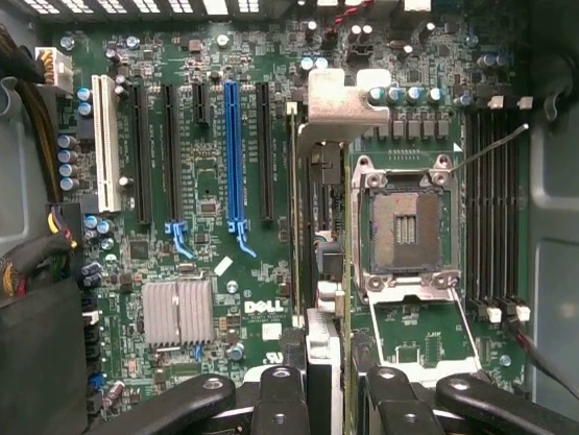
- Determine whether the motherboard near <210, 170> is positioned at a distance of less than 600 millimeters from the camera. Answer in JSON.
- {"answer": true}
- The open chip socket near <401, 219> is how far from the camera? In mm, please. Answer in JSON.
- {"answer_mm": 282}
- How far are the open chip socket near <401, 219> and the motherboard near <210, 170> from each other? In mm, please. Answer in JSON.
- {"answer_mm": 134}
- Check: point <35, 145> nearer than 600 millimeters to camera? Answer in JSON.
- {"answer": true}
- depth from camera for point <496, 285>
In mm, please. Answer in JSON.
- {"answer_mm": 286}
